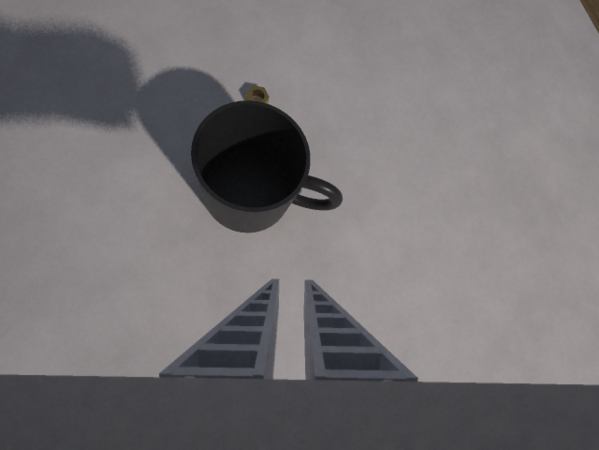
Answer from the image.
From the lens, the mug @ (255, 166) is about 29.5 cm away.
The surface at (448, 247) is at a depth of 32.5 cm.
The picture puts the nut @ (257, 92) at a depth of 30.9 cm.
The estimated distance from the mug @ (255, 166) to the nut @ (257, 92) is 7.5 cm.
